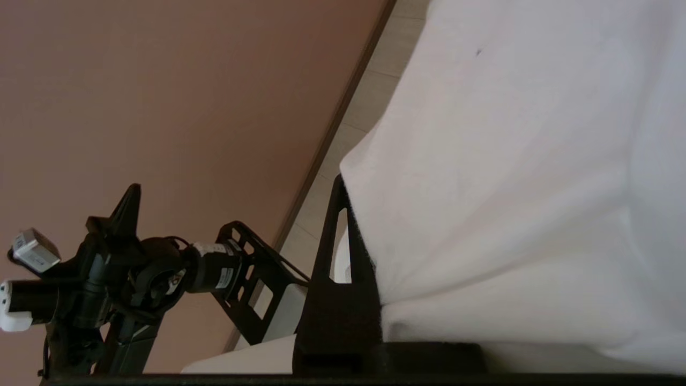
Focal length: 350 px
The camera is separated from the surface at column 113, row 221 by 48 cm.
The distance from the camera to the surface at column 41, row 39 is 69 cm.
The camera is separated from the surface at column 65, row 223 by 87 cm.
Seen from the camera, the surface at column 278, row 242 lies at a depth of 134 cm.
